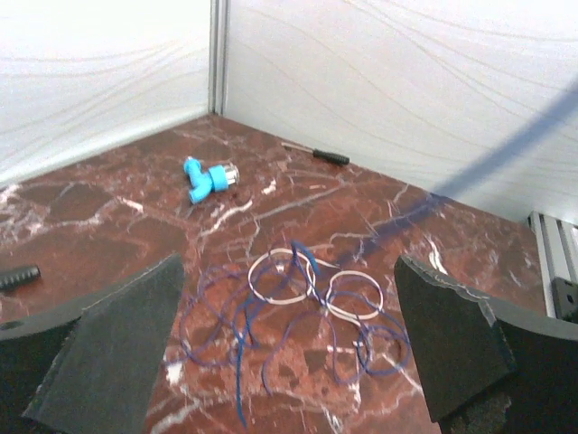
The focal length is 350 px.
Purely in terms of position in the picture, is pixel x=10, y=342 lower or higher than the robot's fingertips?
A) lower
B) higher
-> A) lower
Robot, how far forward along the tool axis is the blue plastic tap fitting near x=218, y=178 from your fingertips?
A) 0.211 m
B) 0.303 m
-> B) 0.303 m
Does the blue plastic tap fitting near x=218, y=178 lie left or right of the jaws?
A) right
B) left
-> B) left
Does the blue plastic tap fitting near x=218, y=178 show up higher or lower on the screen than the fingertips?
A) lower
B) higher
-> B) higher
